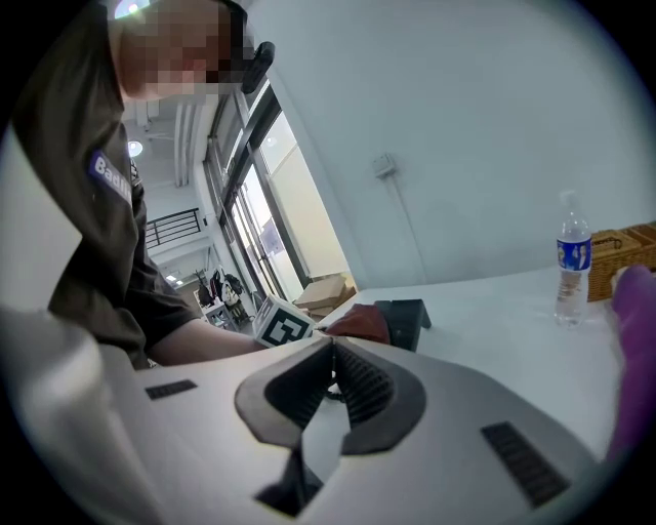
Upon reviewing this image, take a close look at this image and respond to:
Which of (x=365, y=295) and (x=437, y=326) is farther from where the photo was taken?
(x=365, y=295)

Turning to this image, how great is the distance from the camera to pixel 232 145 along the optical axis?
6.831 ft

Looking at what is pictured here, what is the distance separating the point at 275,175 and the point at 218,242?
275.4 centimetres

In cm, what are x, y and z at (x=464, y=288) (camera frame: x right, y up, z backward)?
(42.1, -8.6, -39.0)

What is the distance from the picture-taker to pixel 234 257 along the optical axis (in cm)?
339.8

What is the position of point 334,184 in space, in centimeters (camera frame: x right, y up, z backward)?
(2.5, 38.7, -73.2)

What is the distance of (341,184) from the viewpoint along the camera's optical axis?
0.710 metres

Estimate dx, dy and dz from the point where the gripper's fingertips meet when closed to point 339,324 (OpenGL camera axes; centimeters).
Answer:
(2.6, -6.8, -17.6)

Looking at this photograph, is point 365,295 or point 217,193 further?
point 217,193

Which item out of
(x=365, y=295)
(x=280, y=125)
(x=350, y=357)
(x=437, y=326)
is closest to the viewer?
(x=350, y=357)

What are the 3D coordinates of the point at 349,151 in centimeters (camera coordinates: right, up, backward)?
(8.9, 50.5, -62.4)

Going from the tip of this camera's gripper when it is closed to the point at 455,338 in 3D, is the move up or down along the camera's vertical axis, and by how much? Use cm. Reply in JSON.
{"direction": "down", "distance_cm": 11.5}

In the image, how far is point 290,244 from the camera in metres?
1.665

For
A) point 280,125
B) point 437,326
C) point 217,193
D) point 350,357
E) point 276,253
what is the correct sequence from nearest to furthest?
point 350,357
point 437,326
point 280,125
point 276,253
point 217,193

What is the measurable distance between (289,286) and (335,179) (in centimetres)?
165.6

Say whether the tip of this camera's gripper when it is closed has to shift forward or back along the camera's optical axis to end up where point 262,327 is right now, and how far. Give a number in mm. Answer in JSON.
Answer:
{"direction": "forward", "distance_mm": 89}

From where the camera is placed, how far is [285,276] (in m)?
2.037

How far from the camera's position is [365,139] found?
22.03 inches

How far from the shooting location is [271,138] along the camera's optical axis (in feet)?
4.475

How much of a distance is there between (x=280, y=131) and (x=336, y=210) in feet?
4.140

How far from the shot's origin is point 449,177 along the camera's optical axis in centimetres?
42.5

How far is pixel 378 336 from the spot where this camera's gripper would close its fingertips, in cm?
21.4

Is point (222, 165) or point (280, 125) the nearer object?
point (280, 125)

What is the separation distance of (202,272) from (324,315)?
17.028ft

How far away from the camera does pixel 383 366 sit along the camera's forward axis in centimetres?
6.6

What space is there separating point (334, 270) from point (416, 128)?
3.812 ft

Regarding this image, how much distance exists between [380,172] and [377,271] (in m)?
0.453
